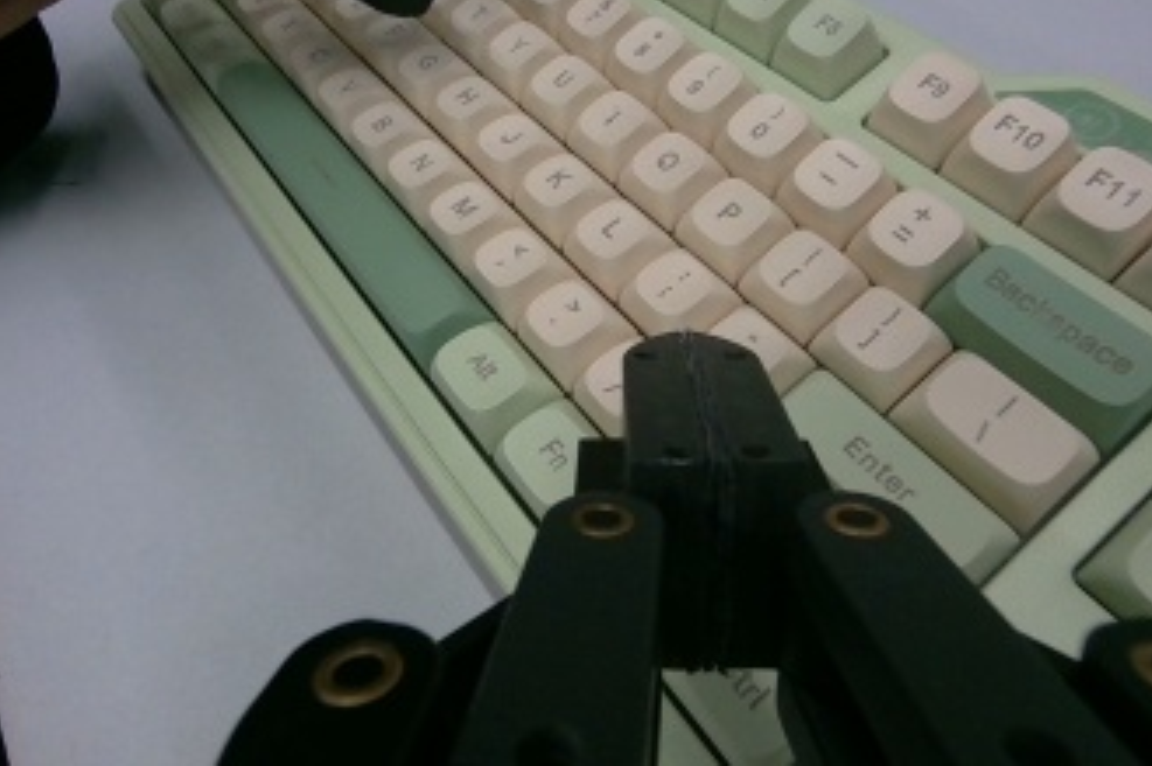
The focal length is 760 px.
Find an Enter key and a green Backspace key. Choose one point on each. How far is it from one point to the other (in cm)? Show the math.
Enter key: at (877, 452), depth ≈ 12.2 cm
Green Backspace key: at (1048, 320), depth ≈ 12.5 cm
Gap across the image ≈ 3.7 cm
Depth gap = 12.5 − 12.2 = 0.3 cm
Straight-line distance = √(gap across the image² + depth gap²) = √(3.7² + 0.3²) = 3.7 cm
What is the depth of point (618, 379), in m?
0.14
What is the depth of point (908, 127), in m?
0.15
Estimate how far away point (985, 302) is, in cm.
12.9
